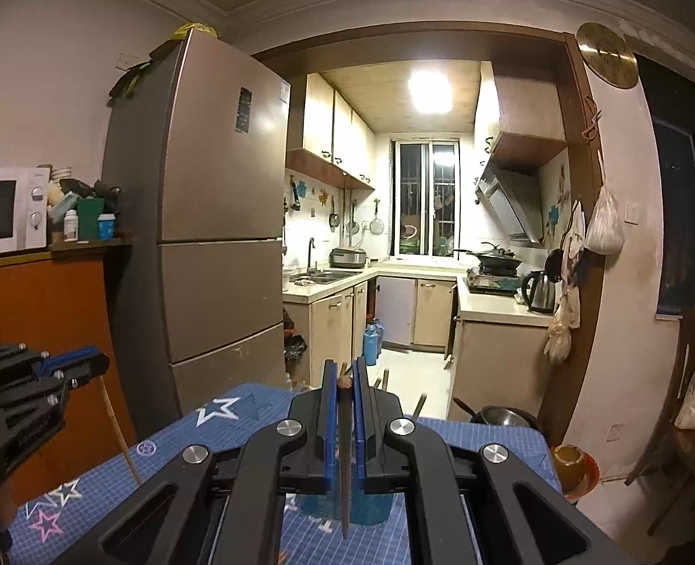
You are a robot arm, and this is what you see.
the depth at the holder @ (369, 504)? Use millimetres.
328 mm.
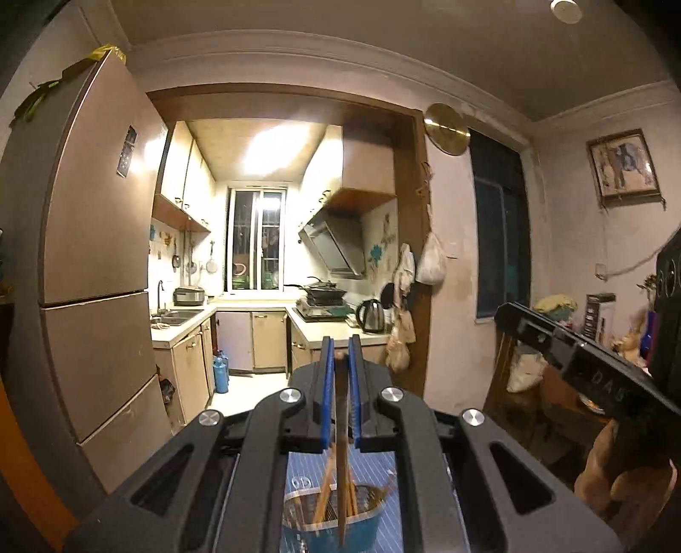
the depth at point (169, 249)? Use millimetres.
2329 mm.
